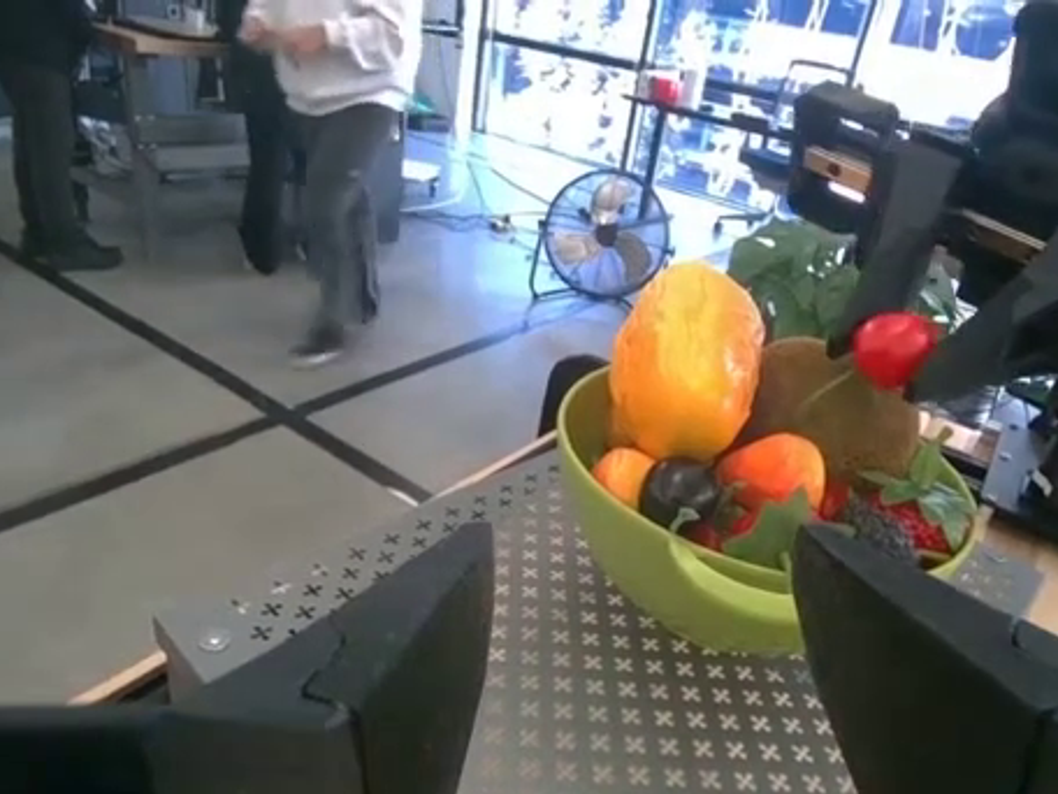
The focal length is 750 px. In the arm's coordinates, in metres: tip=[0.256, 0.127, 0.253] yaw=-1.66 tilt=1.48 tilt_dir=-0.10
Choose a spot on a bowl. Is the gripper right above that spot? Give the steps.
Bowl: pixel (715, 595)
Where the gripper would land: below the image
Offset right in the image ~ 0.034 m
Offset up in the image ~ 0.075 m
Image right, in the arm's axes = (cos(yaw), sin(yaw)) = (cos(-1.66), sin(-1.66)) = (-0.089, -0.996)
Image up, in the arm's axes = (-sin(yaw), cos(yaw)) = (0.996, -0.089)
Move = offset right * image right + offset up * image up = 0.034 * (-0.089, -0.996) + 0.075 * (0.996, -0.089) = (0.072, -0.041) m
Goal = tip + move = (0.256, 0.127) + (0.072, -0.041) = (0.328, 0.086) m
Distance to move = sqrt(0.072**2 + (-0.041)**2) = 0.083 m
Lined up (within 0.02 m)? 0.083 >= 0.02, so no
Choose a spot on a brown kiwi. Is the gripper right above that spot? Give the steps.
Brown kiwi: pixel (859, 421)
Where the gripper would land: below the image
Offset right in the image ~ 0.091 m
Offset up in the image ~ 0.150 m
Image right, in the arm's axes = (cos(yaw), sin(yaw)) = (cos(-1.66), sin(-1.66)) = (-0.089, -0.996)
Image up, in the arm's axes = (-sin(yaw), cos(yaw)) = (0.996, -0.089)
Move = offset right * image right + offset up * image up = 0.091 * (-0.089, -0.996) + 0.150 * (0.996, -0.089) = (0.141, -0.104) m
Goal = tip + move = (0.256, 0.127) + (0.141, -0.104) = (0.397, 0.023) m
Distance to move = sqrt(0.141**2 + (-0.104)**2) = 0.175 m
Lined up (within 0.02 m)? 0.175 >= 0.02, so no
